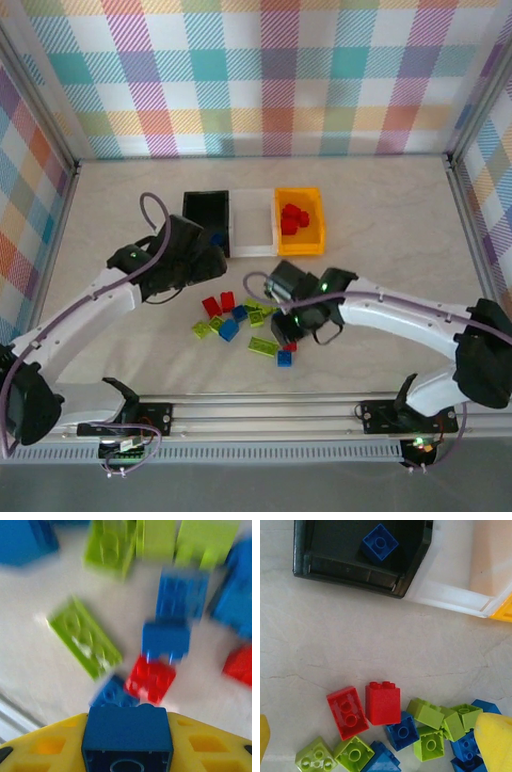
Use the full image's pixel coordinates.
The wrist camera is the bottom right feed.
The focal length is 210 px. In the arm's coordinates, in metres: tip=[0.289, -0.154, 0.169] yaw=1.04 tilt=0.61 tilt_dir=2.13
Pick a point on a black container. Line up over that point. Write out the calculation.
Black container: at (346, 569)
Where the gripper would land: (329, 687)
Offset right in the picture ≈ 0.009 m
Offset up in the picture ≈ 0.120 m
Picture right, in the arm's axes = (cos(yaw), sin(yaw)) = (cos(1.04), sin(1.04)) = (0.506, 0.862)
Picture up, in the arm's axes = (-sin(yaw), cos(yaw)) = (-0.862, 0.506)
Move = offset right · picture right + offset up · picture up = 0.009 · (0.506, 0.862) + 0.120 · (-0.862, 0.506) = (-0.099, 0.068) m
New position = tip + move = (0.289, -0.154) + (-0.099, 0.068) = (0.190, -0.086) m
Distance to move = √((-0.099)² + 0.068²) = 0.120 m
Lined up before moving (within 0.02 m)? 0.120 ≥ 0.02, so no
